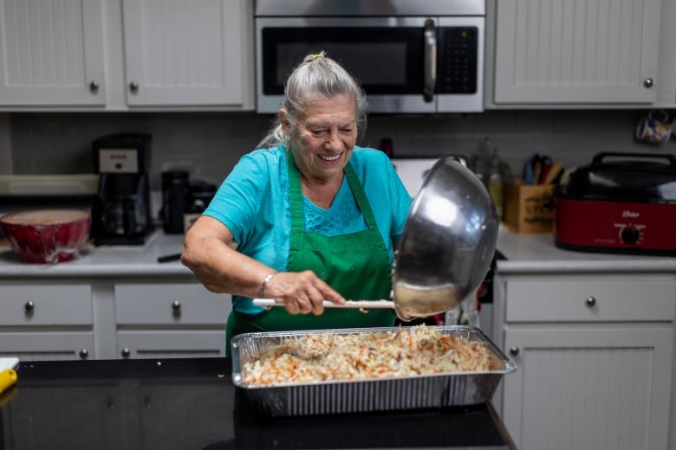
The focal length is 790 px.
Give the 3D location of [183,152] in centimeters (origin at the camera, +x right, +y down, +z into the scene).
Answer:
(-66, -31, 338)

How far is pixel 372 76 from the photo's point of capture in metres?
2.92

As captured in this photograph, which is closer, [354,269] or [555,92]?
[354,269]

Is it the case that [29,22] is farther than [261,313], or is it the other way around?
[29,22]

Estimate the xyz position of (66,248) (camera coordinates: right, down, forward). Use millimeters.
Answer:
(-951, 83, 2758)

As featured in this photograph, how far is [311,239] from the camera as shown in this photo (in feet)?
6.15

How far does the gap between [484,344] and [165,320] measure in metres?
1.52

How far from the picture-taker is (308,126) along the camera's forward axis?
5.69 ft

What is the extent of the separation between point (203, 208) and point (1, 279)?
0.78m

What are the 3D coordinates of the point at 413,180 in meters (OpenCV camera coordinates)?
(0.30, -0.18, 3.16)

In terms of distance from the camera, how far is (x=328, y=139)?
5.69ft

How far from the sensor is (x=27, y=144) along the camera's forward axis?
11.0ft

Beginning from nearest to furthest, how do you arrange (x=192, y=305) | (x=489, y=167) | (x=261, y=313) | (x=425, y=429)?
(x=425, y=429) < (x=261, y=313) < (x=192, y=305) < (x=489, y=167)

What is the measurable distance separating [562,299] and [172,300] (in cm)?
137

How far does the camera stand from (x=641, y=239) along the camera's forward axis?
2.78 meters

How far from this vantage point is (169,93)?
2953 millimetres

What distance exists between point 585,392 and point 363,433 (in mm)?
1676

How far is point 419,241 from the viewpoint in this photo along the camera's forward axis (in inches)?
52.7

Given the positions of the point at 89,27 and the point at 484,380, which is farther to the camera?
the point at 89,27

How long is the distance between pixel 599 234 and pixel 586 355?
43cm

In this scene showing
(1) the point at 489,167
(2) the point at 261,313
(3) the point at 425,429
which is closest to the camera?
(3) the point at 425,429

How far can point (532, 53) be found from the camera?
9.65ft

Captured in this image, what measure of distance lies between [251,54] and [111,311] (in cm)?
107
